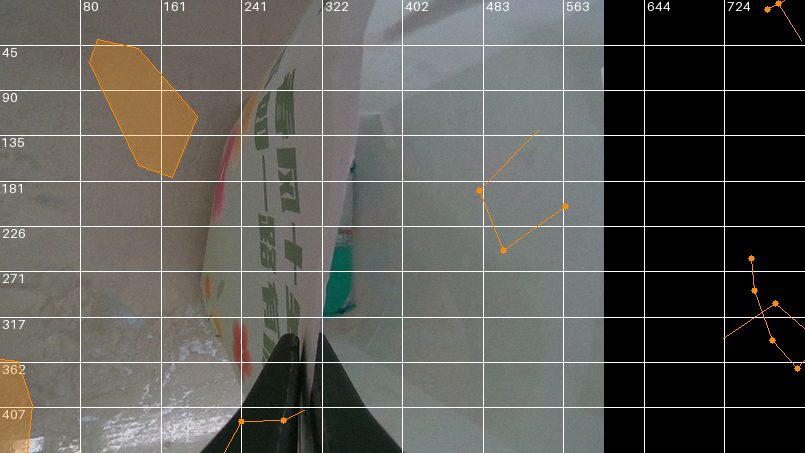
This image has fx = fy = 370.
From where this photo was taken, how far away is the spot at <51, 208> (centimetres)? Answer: 26.4
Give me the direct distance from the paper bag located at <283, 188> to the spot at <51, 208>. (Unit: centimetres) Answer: 23.0
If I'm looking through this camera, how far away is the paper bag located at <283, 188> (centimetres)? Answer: 11.4
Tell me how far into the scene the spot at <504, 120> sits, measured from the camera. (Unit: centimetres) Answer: 21.1
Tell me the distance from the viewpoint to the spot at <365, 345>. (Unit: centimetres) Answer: 31.0
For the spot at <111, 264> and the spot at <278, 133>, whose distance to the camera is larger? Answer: spot at <111, 264>
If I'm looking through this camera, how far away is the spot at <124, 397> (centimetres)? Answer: 28.0
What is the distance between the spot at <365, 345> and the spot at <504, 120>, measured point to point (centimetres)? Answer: 20.1
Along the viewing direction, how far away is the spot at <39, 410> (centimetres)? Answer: 25.9
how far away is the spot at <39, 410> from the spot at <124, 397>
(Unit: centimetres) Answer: 5.4
